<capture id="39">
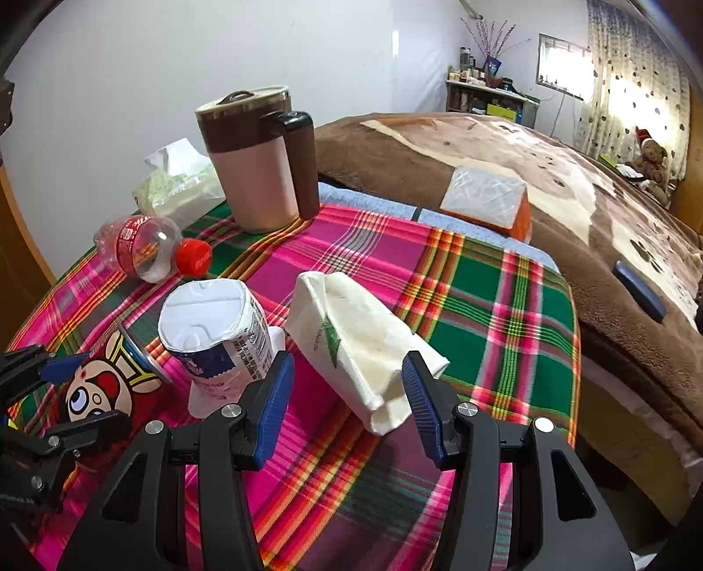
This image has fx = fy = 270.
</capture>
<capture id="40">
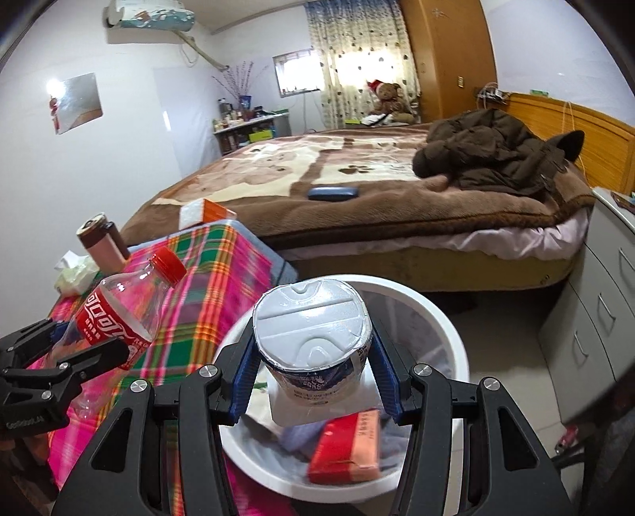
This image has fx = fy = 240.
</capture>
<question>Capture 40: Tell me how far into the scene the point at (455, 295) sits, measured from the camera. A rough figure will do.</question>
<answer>The point at (455, 295) is at a depth of 32 inches.</answer>
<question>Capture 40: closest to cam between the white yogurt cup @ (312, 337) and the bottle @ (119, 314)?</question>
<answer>From the camera's viewpoint, the closer of the white yogurt cup @ (312, 337) and the bottle @ (119, 314) is the white yogurt cup.</answer>
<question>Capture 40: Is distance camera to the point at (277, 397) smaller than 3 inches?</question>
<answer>Nope</answer>
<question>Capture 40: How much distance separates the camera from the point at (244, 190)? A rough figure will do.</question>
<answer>The point at (244, 190) has a depth from the camera of 32 inches.</answer>
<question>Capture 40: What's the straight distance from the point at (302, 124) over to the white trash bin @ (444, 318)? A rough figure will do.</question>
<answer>The real-world distance between the point at (302, 124) and the white trash bin @ (444, 318) is approximately 104 inches.</answer>
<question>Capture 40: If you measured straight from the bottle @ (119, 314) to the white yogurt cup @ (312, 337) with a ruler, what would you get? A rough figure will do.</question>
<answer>Between the bottle @ (119, 314) and the white yogurt cup @ (312, 337), the distance is 5 inches.</answer>
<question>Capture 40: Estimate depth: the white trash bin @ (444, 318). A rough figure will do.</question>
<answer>The white trash bin @ (444, 318) lies at roughly 8 inches from the camera.</answer>
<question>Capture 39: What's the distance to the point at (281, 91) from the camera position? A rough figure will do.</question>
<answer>The estimated depth of the point at (281, 91) from the camera is 7 inches.</answer>
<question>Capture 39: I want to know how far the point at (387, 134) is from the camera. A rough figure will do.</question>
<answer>The image puts the point at (387, 134) at a depth of 23 inches.</answer>
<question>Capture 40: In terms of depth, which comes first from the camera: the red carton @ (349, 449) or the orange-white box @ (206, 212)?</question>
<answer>The red carton @ (349, 449) and the orange-white box @ (206, 212) differ in depth, and the closer of them is the red carton.</answer>
